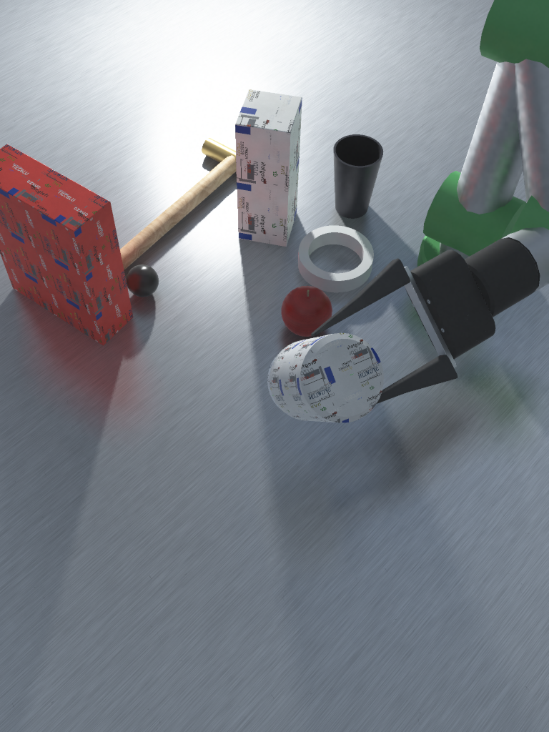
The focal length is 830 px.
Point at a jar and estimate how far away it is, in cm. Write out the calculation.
Position in the image: (327, 379)
Opposite edges: (325, 335), (325, 421)
Size in the image = 421 − 335 = 86 px
Real size ≈ 8.2 cm
Distance = focal length × real size / size in the image = 830 × 8.2 / 86 = 79.1 cm
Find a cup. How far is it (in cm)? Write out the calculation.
Position in the image: (355, 178)
Opposite edges: (358, 134), (358, 217)
Size in the image = 217 − 134 = 83 px
Real size ≈ 11.6 cm
Distance = focal length × real size / size in the image = 830 × 11.6 / 83 = 116.0 cm
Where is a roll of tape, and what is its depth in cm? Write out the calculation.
Position in the image: (339, 239)
Opposite edges: (298, 258), (372, 258)
Size in the image = 372 − 298 = 74 px
Real size ≈ 10.1 cm
Distance = focal length × real size / size in the image = 830 × 10.1 / 74 = 113.3 cm
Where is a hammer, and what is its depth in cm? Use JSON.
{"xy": [184, 201], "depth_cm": 118.7}
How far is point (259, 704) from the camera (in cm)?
81.8
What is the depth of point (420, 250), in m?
1.130
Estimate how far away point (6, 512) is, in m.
0.932
